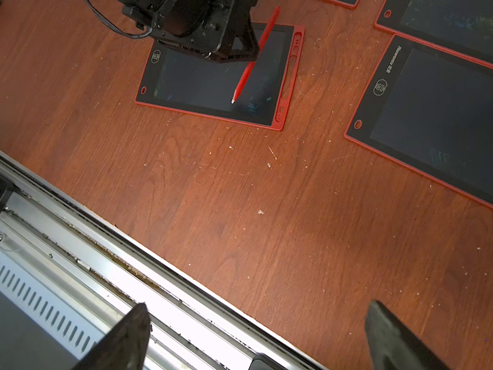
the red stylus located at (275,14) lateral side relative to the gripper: right
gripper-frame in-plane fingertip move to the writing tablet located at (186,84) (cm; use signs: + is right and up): (-11, 3)
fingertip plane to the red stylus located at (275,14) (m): 0.34
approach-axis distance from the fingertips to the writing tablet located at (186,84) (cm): 31
